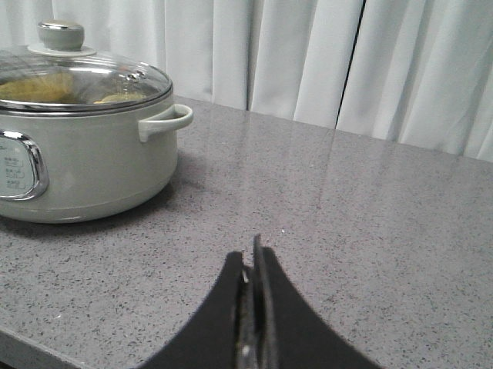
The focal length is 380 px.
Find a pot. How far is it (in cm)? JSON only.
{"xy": [91, 119], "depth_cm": 36.2}
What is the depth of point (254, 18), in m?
0.777
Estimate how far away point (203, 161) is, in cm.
59.9
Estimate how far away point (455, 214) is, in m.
0.531
